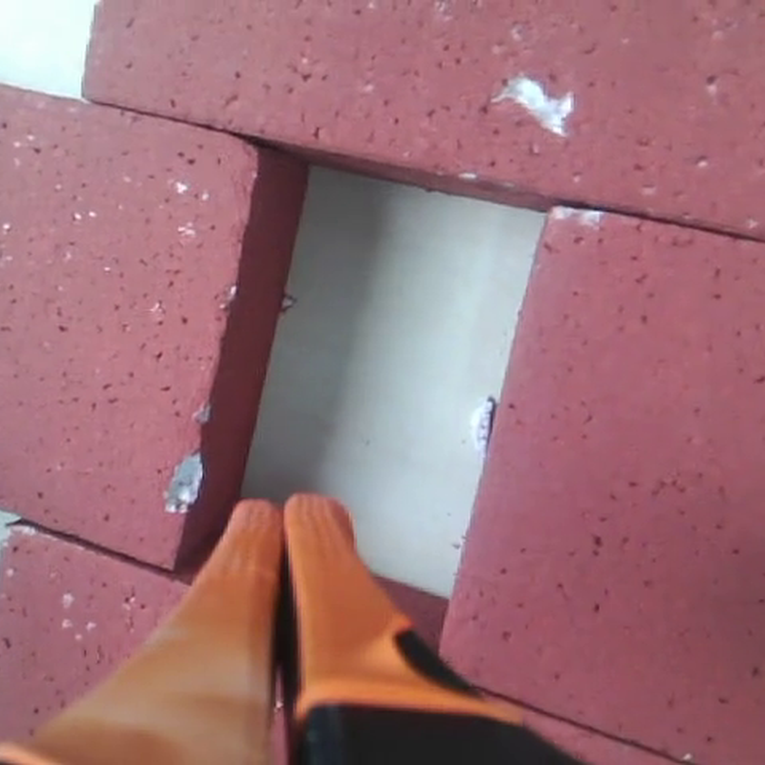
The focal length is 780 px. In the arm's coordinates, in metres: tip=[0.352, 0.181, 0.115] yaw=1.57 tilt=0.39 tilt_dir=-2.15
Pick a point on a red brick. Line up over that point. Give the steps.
Red brick: pixel (684, 126)
Going straight down, the gripper lands at: (419, 396)
Offset right in the image ≈ 0.061 m
Offset up in the image ≈ 0.074 m
Image right, in the arm's axes = (cos(yaw), sin(yaw)) = (cos(1.57), sin(1.57)) = (0.001, 1.000)
Image up, in the arm's axes = (-sin(yaw), cos(yaw)) = (-1.000, 0.001)
Move = offset right × image right + offset up × image up = 0.061 × (0.001, 1.000) + 0.074 × (-1.000, 0.001) = (-0.074, 0.061) m
Goal = tip + move = (0.352, 0.181) + (-0.074, 0.061) = (0.278, 0.242) m
Length of the move = √((-0.074)² + 0.061²) = 0.096 m
Lined up to begin with (within 0.02 m)? 0.096 ≥ 0.02, so no
